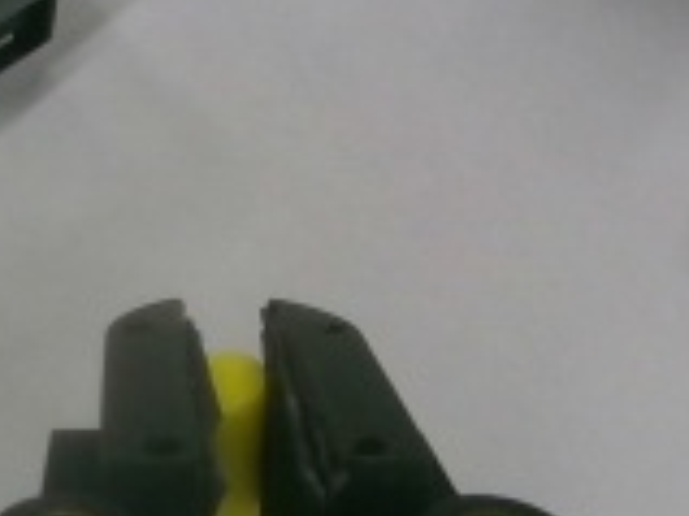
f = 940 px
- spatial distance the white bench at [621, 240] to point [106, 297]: 131 mm
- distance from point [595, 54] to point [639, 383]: 105 mm
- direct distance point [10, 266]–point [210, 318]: 38 mm
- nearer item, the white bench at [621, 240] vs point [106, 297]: Point [106, 297]
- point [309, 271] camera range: 190 mm
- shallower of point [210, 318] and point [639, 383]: Point [210, 318]
